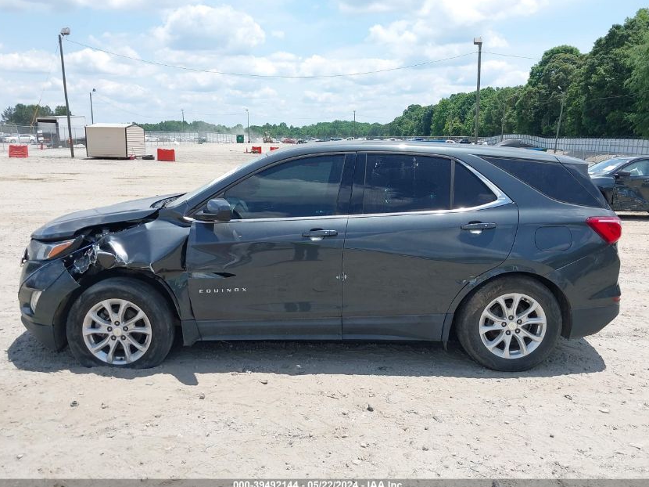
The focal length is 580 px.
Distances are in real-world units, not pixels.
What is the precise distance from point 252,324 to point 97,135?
1552 inches

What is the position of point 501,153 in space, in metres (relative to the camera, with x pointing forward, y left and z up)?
(4.88, -1.48, 0.75)

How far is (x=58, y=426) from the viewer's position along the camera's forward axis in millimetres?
3771

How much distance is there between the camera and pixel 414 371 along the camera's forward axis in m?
4.68

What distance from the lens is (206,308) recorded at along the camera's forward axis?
4.56 meters

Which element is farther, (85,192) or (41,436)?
(85,192)

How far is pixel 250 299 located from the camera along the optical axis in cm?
455

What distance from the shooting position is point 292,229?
454 cm

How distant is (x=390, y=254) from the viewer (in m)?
4.54

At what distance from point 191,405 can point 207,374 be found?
0.52 m

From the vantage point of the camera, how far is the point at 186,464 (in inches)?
132

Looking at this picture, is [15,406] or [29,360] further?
[29,360]

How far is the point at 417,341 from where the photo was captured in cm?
536

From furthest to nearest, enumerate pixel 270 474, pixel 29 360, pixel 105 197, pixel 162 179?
pixel 162 179
pixel 105 197
pixel 29 360
pixel 270 474

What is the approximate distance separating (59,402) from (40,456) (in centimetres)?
71

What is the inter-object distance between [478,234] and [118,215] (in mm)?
3005

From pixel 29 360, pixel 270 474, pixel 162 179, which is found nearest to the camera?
pixel 270 474

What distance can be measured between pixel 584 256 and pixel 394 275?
1518mm

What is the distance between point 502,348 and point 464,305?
0.45 metres

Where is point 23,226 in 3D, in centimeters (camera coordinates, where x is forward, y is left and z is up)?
(1153, 595, 33)

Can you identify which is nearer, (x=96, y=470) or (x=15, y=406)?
(x=96, y=470)

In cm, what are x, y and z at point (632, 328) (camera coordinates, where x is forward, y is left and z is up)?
(575, -304, -83)

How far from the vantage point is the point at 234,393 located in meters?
4.25
